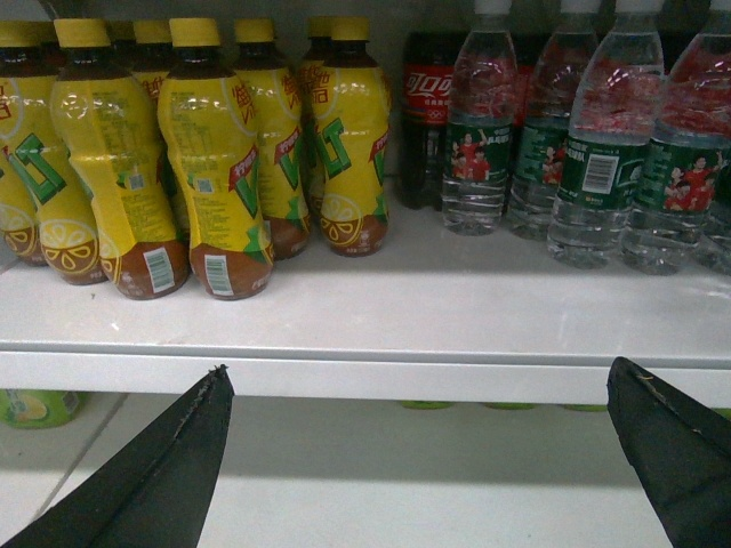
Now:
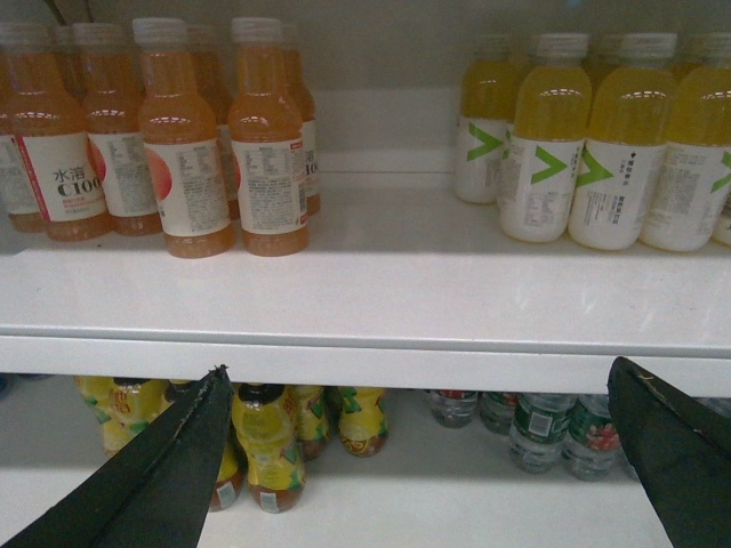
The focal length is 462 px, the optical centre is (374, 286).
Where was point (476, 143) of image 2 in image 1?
out of view
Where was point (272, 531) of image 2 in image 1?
[224, 316]
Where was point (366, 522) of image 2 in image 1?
[356, 310]
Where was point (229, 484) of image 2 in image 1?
[163, 252]
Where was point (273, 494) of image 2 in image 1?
[224, 259]
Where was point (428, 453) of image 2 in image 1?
[442, 256]
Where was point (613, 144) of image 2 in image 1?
out of view
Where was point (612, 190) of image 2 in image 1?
out of view
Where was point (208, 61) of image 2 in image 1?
out of view
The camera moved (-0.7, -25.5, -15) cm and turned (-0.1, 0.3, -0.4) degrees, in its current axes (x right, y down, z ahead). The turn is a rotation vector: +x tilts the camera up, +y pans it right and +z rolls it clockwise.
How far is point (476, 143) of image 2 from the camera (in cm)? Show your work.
Same point in image 1: out of view, so can't triangulate
Depth ~ 52.1 cm
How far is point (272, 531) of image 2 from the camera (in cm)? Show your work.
Same point in image 1: (224, 316)
Lens distortion: small
Corrected for the turn = (224, 316) rotated by (0.1, -0.3, 0.4) degrees = (221, 314)
Parallax in y = 314 - 531 = -217 px
Pixels from centre = 314 - 286 = 28 px
Depth = (focal length * move down - pixels from centre * move ahead) / parallax = (462 * (-25.5) - 28 * (-15)) / (-217) = (-11781 - (-420)) / (-217) = -11361 / (-217) = 52.4 cm
